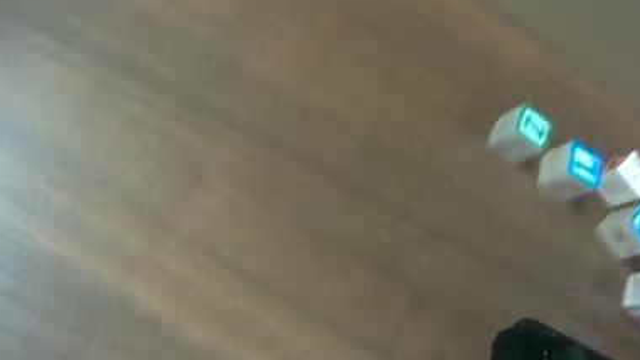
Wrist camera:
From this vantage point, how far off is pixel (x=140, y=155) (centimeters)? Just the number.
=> 34.4
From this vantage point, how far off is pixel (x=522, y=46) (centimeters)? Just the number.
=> 53.0
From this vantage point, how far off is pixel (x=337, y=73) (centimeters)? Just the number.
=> 43.4
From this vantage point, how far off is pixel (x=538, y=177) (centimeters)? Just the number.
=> 48.1
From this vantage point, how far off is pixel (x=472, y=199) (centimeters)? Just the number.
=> 44.6
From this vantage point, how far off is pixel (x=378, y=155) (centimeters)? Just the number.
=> 42.2
